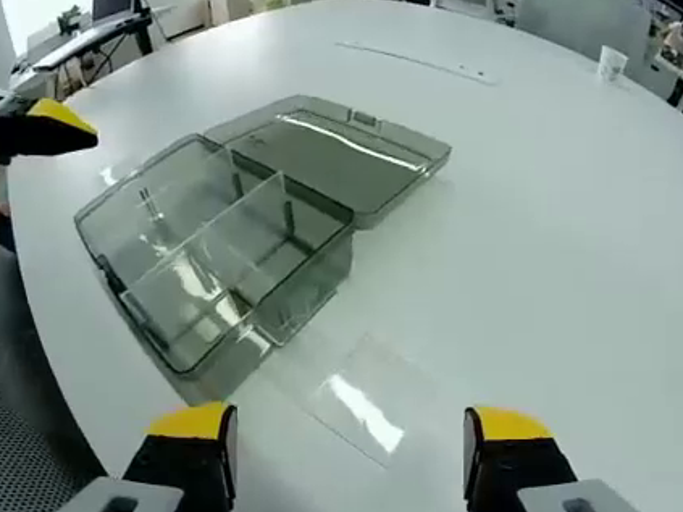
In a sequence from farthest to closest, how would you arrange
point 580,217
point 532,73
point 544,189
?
point 532,73 → point 544,189 → point 580,217

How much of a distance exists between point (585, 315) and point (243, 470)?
22.2 cm

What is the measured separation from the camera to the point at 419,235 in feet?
0.74

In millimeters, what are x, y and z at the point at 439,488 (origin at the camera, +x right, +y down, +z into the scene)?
(46, 109, 127)

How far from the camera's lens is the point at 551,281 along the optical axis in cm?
19.9

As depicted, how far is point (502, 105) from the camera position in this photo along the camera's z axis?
0.36 m

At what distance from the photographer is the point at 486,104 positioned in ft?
1.20

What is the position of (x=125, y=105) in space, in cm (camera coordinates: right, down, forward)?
(-33.8, -23.5, 41.7)

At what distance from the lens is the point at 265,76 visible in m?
0.43

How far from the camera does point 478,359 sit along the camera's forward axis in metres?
0.17

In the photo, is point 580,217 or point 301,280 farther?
point 580,217

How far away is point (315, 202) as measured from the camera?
7.43 inches

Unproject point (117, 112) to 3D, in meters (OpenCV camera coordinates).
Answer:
(-0.342, -0.220, 0.404)

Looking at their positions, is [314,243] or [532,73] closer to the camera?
[314,243]

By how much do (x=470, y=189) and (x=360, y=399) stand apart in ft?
0.61

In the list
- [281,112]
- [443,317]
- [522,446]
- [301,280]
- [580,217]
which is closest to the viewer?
[522,446]

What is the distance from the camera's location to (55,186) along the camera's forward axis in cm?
29.2

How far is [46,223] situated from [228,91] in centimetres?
28.4

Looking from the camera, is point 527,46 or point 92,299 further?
point 527,46

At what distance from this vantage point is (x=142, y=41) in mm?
725

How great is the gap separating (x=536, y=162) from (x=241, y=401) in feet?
1.06

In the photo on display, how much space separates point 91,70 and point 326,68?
9.556 ft

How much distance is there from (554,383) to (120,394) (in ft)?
0.81
